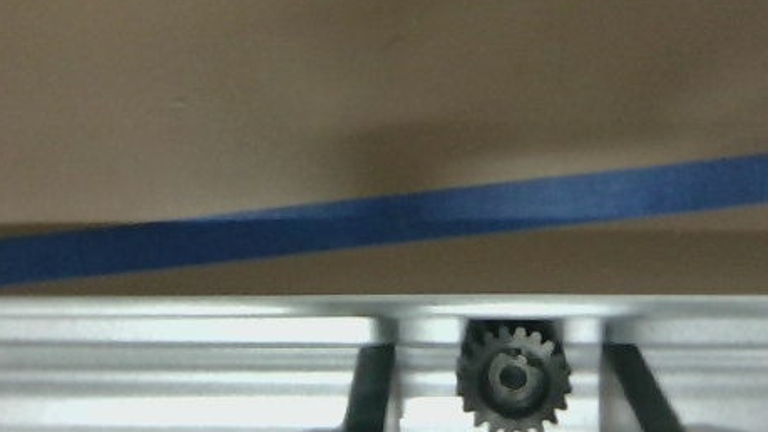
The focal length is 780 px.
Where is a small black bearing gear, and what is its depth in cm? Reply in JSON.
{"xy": [512, 372], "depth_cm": 14.6}
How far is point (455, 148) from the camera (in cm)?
15.0
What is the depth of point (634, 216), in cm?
15.1
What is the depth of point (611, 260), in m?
0.153
